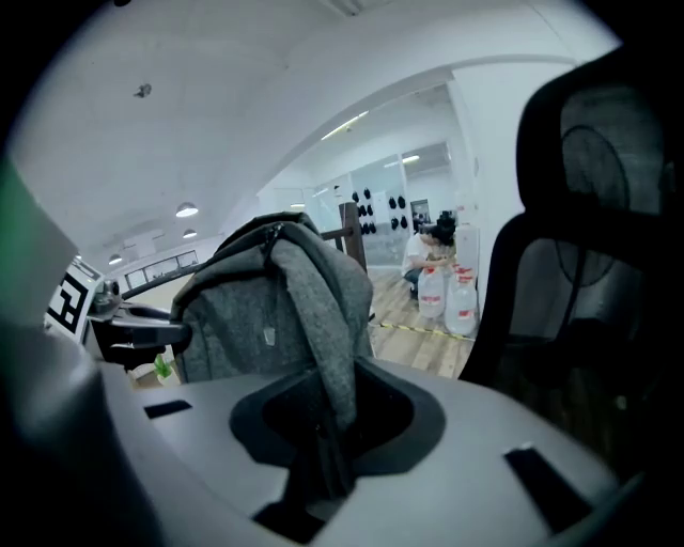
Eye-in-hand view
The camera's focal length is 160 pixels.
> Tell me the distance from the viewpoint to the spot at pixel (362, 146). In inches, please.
115.4
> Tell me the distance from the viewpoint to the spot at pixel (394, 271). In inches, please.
132.6
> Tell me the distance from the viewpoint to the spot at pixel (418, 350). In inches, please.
47.8
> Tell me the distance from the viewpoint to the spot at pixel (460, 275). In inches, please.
49.8
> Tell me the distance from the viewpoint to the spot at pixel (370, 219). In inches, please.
139.6
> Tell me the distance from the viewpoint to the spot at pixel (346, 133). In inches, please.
107.9
